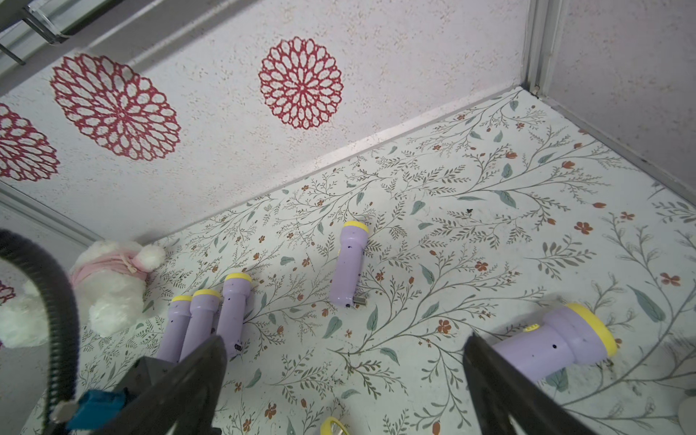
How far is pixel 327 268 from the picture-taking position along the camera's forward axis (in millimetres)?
419

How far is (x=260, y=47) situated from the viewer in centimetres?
45.7

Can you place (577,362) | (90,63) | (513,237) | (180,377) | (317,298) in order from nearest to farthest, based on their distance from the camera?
1. (180,377)
2. (577,362)
3. (513,237)
4. (317,298)
5. (90,63)

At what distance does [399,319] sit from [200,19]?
55.5cm

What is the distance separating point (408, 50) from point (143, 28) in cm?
48.0

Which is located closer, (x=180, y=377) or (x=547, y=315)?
(x=180, y=377)

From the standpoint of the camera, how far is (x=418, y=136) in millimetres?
534

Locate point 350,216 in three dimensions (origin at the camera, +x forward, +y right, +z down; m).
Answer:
(0.469, 0.010, 0.006)

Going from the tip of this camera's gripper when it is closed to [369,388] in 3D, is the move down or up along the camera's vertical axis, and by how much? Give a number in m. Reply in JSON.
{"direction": "down", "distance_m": 0.145}

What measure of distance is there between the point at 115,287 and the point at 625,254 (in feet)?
2.733

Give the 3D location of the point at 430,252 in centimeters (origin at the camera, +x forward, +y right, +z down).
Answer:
(36.3, 12.8, 5.5)

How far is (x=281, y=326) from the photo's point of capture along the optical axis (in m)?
0.385

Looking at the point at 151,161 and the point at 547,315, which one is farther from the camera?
the point at 151,161

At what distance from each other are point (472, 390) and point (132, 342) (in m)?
0.651

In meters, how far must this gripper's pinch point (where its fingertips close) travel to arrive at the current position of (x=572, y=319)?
0.250

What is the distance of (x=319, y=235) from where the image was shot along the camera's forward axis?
0.472m

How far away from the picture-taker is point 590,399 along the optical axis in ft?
0.726

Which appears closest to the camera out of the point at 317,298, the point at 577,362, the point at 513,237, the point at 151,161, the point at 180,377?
the point at 180,377

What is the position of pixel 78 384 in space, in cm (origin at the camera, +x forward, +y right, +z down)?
(48.0, -52.7, 31.5)

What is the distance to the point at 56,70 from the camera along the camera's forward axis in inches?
17.29

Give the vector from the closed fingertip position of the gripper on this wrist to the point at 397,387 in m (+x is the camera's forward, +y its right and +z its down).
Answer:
(0.186, 0.060, 0.137)

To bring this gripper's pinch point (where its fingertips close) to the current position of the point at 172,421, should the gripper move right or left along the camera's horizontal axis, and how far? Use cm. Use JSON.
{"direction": "left", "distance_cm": 4.9}

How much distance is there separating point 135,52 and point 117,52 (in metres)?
0.029

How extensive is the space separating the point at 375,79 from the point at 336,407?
1.768ft

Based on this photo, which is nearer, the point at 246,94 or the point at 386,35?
the point at 386,35

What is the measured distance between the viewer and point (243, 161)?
61.0 cm

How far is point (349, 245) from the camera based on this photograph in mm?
381
